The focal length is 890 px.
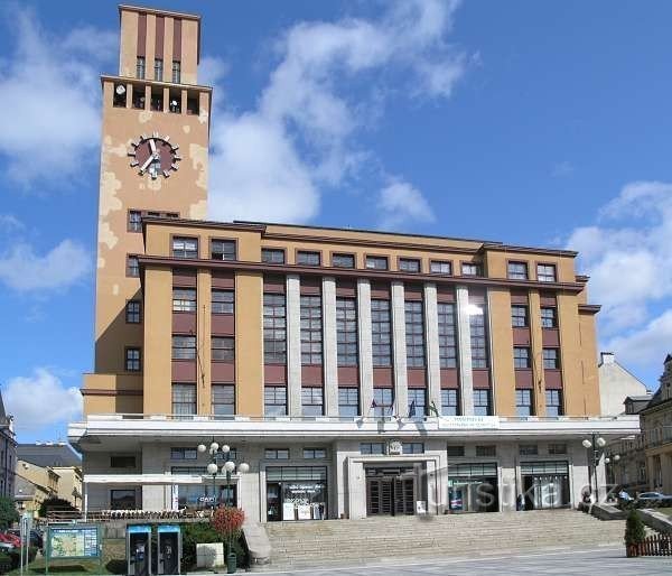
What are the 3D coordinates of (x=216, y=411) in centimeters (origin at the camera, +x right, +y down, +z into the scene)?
(-728, 755, 5441)

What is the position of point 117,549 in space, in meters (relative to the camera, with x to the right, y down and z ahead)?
(-10.02, 11.97, 40.81)

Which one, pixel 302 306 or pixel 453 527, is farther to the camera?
pixel 302 306

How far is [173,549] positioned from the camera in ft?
124

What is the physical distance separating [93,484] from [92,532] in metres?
14.7

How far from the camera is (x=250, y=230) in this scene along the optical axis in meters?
58.1

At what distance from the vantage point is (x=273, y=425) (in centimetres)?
5278

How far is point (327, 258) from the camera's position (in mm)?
60188

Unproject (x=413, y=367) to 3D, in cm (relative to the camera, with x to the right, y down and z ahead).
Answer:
(515, 522, 5900)

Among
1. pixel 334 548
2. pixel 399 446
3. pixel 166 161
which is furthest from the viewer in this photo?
pixel 166 161

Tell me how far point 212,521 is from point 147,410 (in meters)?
13.7

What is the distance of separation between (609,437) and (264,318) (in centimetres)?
2485

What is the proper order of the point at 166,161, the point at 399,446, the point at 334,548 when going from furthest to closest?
the point at 166,161
the point at 399,446
the point at 334,548

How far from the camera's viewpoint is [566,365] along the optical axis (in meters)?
61.8

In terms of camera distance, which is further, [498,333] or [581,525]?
[498,333]

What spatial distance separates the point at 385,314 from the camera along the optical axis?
59812 millimetres

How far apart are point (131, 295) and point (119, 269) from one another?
214 cm

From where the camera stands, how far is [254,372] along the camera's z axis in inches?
2181

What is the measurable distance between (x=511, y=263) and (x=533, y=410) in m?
10.6

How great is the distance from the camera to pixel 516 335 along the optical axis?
202 ft

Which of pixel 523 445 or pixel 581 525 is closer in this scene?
pixel 581 525

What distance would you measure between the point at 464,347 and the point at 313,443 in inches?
489

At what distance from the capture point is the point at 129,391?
192ft
